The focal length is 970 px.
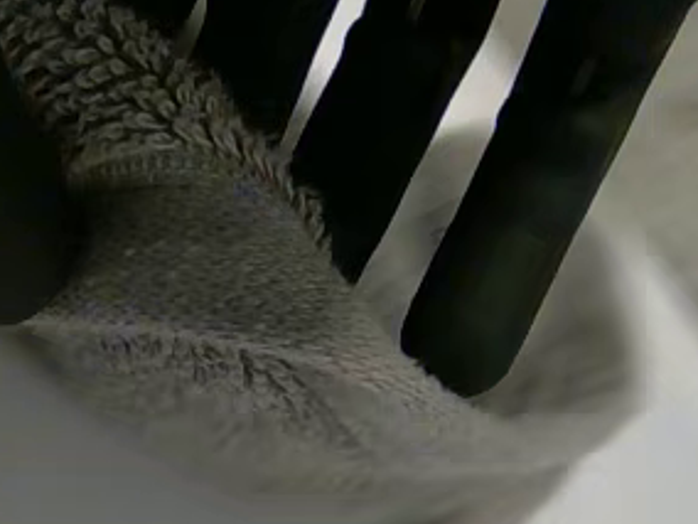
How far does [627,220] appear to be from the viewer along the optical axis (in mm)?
668

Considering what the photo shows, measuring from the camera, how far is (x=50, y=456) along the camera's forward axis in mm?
154

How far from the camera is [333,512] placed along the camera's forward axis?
207 millimetres

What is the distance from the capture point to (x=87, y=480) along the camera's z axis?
157mm

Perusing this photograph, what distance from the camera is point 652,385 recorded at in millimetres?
468

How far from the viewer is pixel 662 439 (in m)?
0.427
